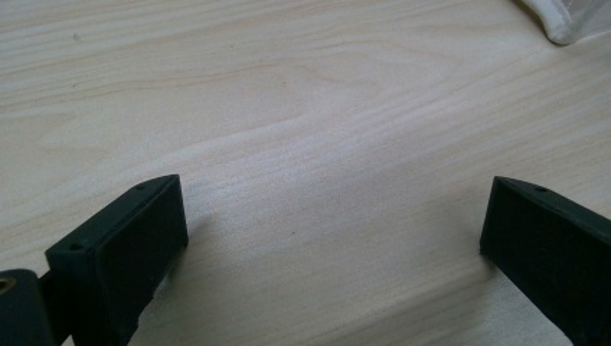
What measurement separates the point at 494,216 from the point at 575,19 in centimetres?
12.3

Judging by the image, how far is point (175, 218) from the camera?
0.082 meters

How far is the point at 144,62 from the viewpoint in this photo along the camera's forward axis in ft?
0.435

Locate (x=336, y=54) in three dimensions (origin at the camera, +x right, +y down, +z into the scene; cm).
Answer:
(1.3, -5.1, 13.4)

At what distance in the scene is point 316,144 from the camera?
0.375 ft

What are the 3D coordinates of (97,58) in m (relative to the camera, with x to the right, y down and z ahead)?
(-0.090, -0.049, 0.134)

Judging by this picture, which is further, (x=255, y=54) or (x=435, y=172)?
(x=255, y=54)

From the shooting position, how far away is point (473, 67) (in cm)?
13.1

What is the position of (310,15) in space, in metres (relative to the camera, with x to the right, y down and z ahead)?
(0.002, -0.073, 0.145)

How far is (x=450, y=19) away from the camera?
14.3 centimetres

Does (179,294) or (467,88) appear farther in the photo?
(467,88)

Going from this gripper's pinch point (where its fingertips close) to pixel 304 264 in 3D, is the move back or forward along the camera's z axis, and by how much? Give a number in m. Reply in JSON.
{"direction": "back", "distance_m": 0.017}

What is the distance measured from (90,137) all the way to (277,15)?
95mm

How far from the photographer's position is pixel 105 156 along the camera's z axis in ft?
0.370

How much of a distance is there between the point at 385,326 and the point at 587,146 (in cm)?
10.0

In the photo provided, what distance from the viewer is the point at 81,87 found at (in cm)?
12.7

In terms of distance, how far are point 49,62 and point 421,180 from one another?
0.159 m

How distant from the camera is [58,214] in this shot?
103 millimetres

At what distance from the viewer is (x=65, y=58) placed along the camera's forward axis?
0.439 feet

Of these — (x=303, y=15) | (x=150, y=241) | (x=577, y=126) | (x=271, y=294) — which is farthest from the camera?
(x=303, y=15)

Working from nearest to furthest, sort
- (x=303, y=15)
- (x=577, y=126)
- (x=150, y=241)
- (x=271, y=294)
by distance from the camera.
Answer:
(x=150, y=241) → (x=271, y=294) → (x=577, y=126) → (x=303, y=15)

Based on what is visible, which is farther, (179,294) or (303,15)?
(303,15)

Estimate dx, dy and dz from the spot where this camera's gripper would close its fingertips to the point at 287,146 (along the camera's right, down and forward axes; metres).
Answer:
(-0.016, -0.017, 0.001)

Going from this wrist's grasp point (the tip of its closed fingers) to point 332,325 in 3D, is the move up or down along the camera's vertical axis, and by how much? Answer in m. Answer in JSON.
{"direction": "down", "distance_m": 0.036}

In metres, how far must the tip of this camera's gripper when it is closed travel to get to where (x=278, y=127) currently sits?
0.032

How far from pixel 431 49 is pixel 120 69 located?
13.3cm

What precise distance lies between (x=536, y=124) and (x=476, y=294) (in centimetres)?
7.1
